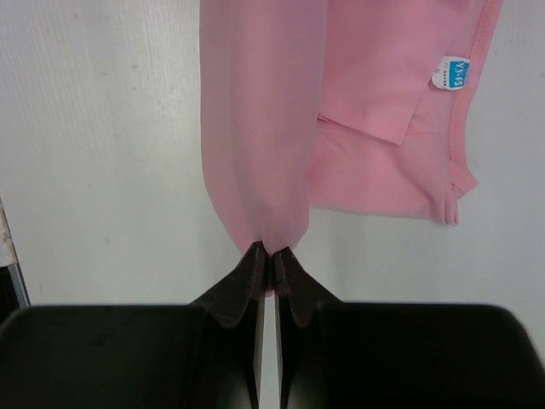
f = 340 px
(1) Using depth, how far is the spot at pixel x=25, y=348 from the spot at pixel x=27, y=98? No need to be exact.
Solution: Approx. 33 centimeters.
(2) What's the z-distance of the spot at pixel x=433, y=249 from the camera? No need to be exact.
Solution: Approx. 30 centimeters.
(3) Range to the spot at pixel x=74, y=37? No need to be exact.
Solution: Approx. 27 centimeters.
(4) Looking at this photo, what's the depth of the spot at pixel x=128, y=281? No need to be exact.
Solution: Approx. 32 centimeters.
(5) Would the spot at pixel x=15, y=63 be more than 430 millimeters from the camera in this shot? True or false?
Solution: False.
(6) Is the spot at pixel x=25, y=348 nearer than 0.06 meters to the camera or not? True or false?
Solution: True.
